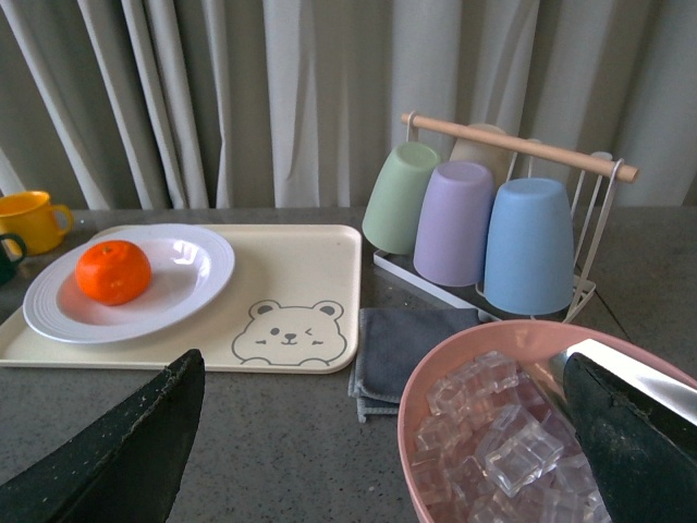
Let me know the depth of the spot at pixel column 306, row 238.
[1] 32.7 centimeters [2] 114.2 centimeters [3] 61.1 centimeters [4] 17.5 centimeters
3

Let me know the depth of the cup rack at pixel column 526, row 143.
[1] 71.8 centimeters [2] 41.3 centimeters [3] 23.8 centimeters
2

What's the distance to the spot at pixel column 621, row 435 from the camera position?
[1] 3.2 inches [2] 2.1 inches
1

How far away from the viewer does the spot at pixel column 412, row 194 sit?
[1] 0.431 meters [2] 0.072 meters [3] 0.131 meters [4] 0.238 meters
1

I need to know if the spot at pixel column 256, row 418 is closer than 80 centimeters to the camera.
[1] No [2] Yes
2

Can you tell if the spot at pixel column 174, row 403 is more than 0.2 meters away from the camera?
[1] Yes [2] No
2

